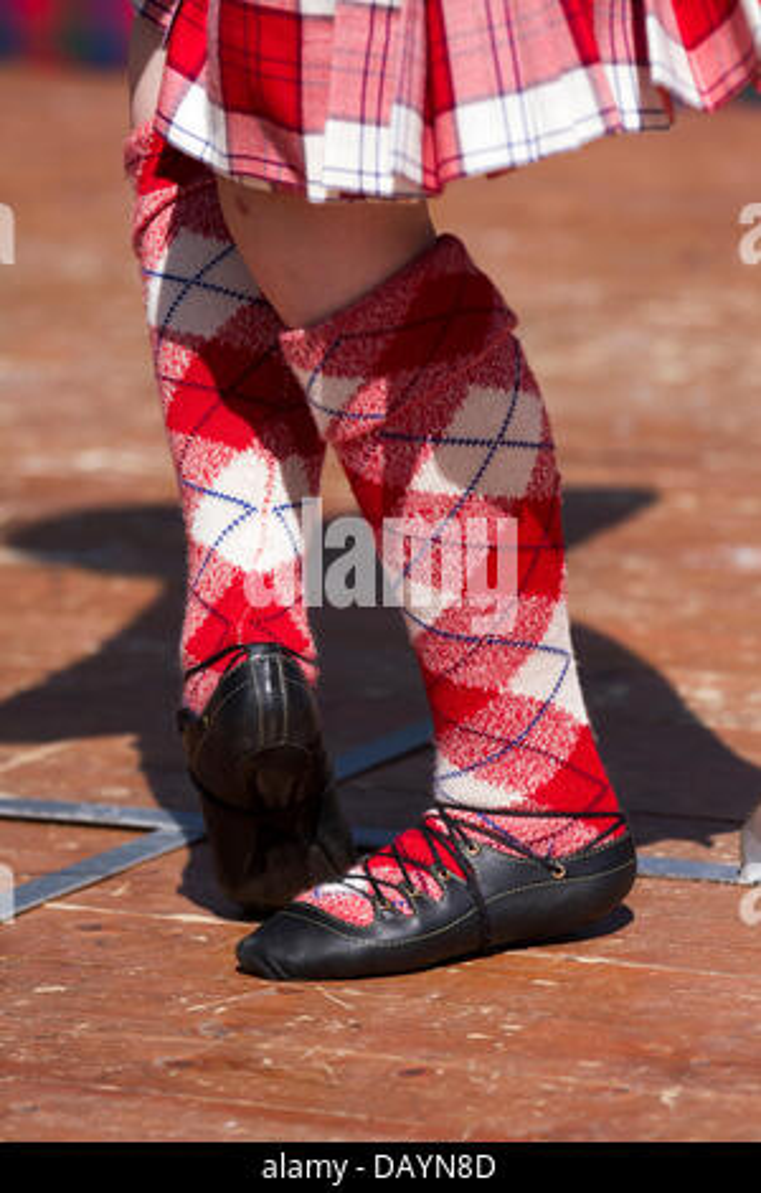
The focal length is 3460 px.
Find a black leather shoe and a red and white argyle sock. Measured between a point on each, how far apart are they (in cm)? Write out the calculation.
Black leather shoe: at (452, 912), depth ~ 191.5 cm
Red and white argyle sock: at (455, 486), depth ~ 190.3 cm
Gap across the image ~ 23.5 cm
Depth gap = 191.5 - 190.3 = 1.2 cm
Total distance = sqrt(gap across the image**2 + depth gap**2) = sqrt(23.5**2 + 1.2**2) = 23.5 cm
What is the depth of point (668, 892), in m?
2.032
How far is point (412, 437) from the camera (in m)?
1.895
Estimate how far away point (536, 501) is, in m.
1.929
